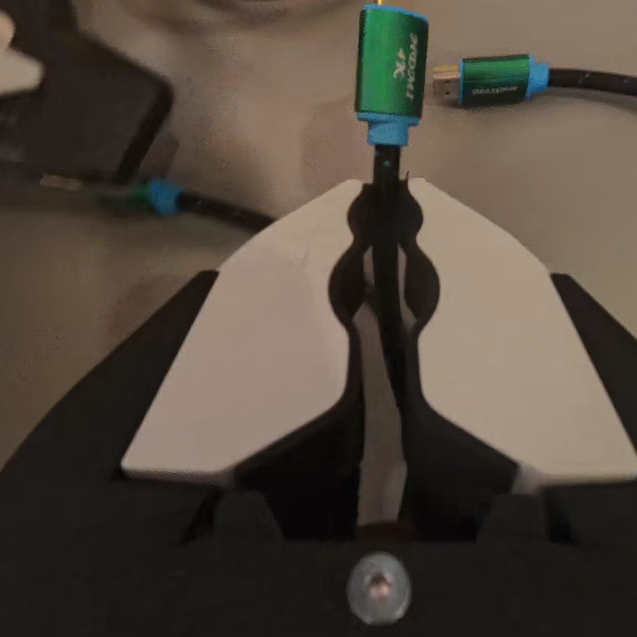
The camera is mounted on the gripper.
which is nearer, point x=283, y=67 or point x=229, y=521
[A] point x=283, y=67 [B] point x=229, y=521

[B]

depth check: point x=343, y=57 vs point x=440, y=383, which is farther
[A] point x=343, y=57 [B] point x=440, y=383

[A]

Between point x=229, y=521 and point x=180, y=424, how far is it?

1.6 centimetres.

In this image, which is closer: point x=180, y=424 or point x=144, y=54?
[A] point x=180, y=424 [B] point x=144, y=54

[A]

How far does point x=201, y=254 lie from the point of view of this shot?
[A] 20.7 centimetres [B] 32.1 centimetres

[A]

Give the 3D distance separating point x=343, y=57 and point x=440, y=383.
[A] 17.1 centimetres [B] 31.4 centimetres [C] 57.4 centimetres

[A]

